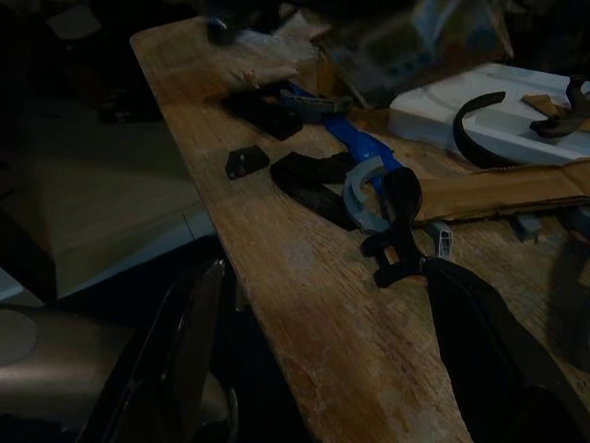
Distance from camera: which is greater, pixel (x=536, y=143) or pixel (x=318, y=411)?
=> Pixel (x=536, y=143)
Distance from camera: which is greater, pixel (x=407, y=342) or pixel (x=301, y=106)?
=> Pixel (x=301, y=106)
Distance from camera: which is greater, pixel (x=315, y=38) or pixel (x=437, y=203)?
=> Pixel (x=315, y=38)
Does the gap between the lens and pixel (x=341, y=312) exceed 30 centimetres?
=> No
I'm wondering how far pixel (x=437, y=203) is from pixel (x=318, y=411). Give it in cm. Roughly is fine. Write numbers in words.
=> Twelve centimetres
